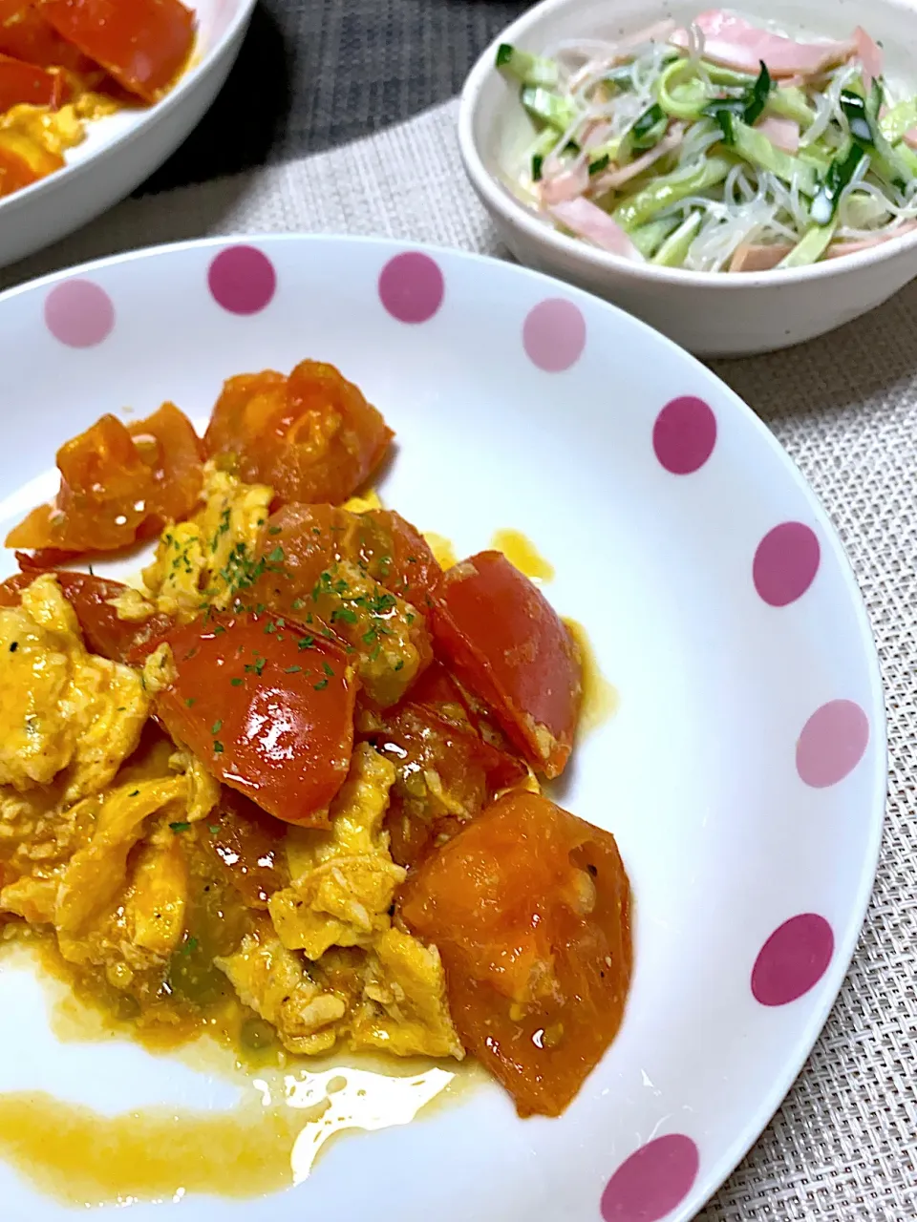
[request] I'd like the distance from the camera to the shredded ham at pixel (762,46). A rough figure will do.
[reply] 32 cm
[request] Distance of the surface at (362,824) relative to the shredded ham at pixel (762,46)? A rough figure will do.
[reply] 19 cm
[request] farther from camera: the cooked egg piece at pixel (209,546) than the tomato wedge at pixel (528,942)? Write 1 for yes and 0 for no.
[reply] 1
[request] Which one is closer up, the scrambled egg at pixel (363,919) or the surface at (594,400)?
[reply] the scrambled egg at pixel (363,919)
[request] How far off is the cooked egg piece at pixel (209,546) from the tomato wedge at pixel (528,942)? A rough figure will do.
[reply] 10 cm
[request] In this picture, how far from the camera is the surface at (362,824)? A rough figure will do.
[reply] 25 cm
